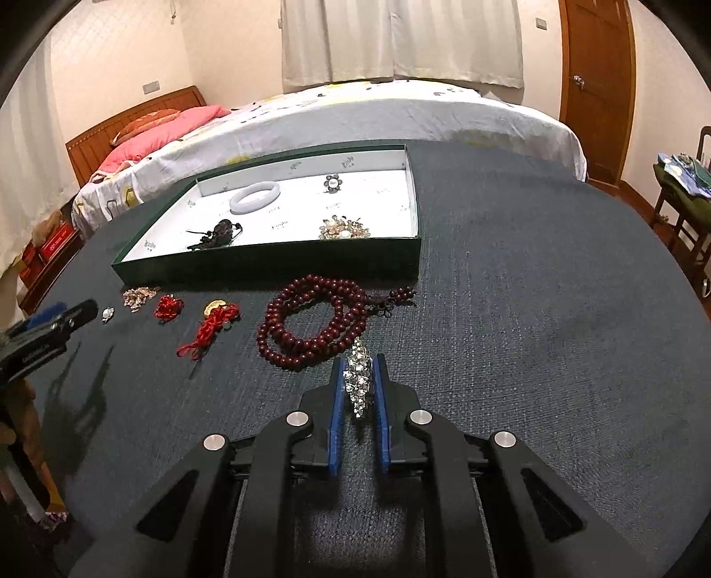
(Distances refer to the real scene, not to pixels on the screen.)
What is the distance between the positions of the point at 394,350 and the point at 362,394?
0.040 meters

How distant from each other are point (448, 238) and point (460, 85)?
6.053ft

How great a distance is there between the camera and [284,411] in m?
0.133

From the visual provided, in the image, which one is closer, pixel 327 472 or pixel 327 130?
pixel 327 472

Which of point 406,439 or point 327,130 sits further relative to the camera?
point 327,130

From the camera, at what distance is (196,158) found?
596mm

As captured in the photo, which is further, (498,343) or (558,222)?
(558,222)

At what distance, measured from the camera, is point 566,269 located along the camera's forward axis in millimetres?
177

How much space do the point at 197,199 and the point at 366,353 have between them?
39.2 cm

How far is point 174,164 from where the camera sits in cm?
61.2

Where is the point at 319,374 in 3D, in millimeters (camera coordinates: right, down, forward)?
(-22, 42, 147)

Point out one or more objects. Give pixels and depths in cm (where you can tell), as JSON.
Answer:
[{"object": "sparkling crystal brooch", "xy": [358, 378], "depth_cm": 12.3}, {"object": "green tray", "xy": [266, 266], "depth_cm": 19.1}, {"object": "table", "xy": [533, 311], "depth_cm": 15.5}, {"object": "wooden chair", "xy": [684, 195]}, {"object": "pale bangle", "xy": [254, 198]}, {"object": "pearl flower pin", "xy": [332, 182], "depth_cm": 31.2}]

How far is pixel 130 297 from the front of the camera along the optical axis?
215 millimetres

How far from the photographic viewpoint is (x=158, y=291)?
0.719 feet

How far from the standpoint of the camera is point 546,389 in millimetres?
119

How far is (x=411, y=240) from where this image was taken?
163 millimetres

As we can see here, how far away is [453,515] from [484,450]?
29 millimetres

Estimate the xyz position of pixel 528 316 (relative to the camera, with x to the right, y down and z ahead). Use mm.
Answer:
(110, 12, 153)
